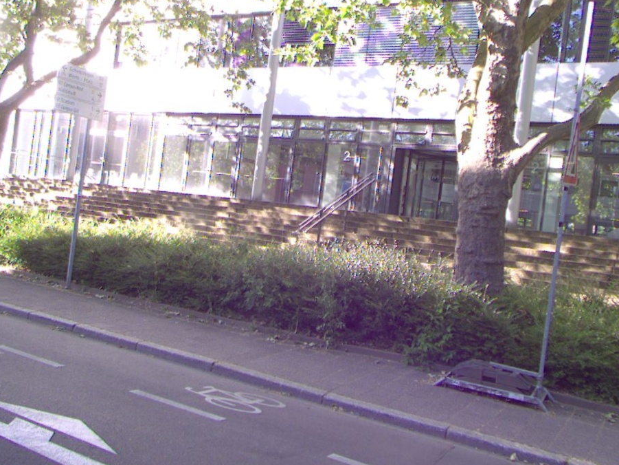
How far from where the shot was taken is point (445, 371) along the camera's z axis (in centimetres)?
816

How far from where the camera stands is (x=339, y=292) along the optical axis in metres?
8.97

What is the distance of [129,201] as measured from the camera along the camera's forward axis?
69.9 ft

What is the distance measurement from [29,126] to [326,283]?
28.3 m

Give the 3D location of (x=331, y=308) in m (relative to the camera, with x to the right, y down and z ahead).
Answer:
(0.28, 0.94, 8.74)

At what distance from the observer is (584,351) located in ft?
25.5

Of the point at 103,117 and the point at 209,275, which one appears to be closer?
the point at 209,275

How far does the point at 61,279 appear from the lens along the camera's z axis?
11598mm

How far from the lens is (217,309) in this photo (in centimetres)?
1002

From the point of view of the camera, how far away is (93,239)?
11.9 metres

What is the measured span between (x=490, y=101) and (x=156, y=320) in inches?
208

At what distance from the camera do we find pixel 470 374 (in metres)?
7.45

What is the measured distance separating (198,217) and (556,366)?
13.3 meters

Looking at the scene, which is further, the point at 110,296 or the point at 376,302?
the point at 110,296

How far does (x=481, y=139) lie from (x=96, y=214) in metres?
14.7

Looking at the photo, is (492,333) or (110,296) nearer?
(492,333)

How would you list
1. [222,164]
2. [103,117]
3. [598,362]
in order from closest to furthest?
[598,362] < [103,117] < [222,164]

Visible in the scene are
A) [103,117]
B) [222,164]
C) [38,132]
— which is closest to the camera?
[103,117]

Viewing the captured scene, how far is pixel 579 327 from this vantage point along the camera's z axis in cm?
831

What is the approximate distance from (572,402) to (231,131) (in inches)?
1010

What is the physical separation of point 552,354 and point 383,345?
6.69 feet

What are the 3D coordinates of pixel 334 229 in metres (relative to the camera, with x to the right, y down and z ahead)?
(0.64, -0.07, 17.78)

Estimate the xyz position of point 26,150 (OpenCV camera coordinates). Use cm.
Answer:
(-1400, -386, 3272)
